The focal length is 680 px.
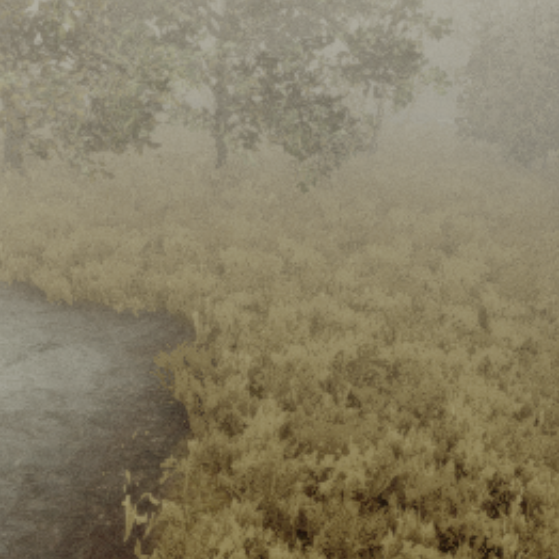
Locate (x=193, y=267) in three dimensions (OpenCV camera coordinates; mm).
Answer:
(-1294, -234, 10247)

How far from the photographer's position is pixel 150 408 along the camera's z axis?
24.4ft

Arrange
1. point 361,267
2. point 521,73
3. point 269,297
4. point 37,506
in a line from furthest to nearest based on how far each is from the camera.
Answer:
point 521,73, point 361,267, point 269,297, point 37,506

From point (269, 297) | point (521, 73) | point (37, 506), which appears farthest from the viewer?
point (521, 73)

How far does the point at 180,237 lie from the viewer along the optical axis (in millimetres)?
11105

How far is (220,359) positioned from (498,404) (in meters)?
3.02

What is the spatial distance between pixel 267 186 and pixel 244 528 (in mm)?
11074

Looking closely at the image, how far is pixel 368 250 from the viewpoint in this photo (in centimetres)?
1180

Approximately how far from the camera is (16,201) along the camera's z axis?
13222 millimetres

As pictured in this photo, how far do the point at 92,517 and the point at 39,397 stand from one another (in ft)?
6.72

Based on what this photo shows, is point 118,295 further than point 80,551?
Yes

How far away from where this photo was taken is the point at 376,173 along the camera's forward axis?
19.3m

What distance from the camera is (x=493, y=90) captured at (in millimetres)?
21579

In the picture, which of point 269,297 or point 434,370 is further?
point 269,297

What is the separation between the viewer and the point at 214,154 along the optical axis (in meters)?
18.8

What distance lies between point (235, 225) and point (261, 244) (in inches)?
33.7

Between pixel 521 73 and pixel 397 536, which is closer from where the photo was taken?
pixel 397 536

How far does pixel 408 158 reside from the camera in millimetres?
20857

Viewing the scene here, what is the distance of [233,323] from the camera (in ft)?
28.9

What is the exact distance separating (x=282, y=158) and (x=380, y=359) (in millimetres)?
12268

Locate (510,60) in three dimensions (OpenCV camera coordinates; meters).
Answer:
(7.53, -7.18, 21.56)

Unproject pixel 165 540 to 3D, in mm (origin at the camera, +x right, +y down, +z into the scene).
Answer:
(-822, 1812, 5220)

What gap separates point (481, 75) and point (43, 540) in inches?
853
